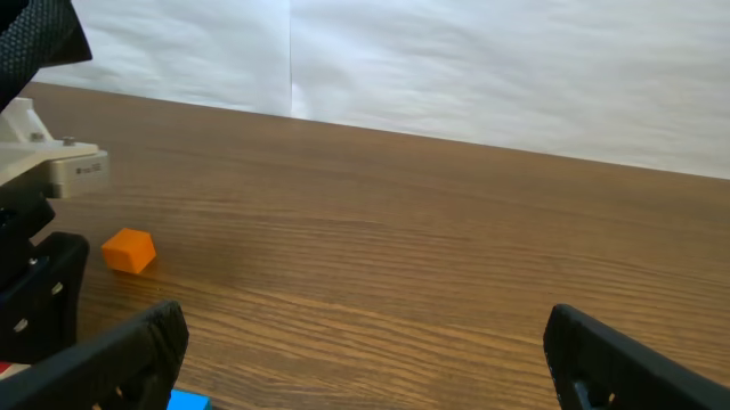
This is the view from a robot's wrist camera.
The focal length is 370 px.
In the photo, the orange cube is found to the left of the gripper.
Ignoring sideways offset, the orange cube is ahead of the fingertips along the gripper's axis by 18.5 cm.
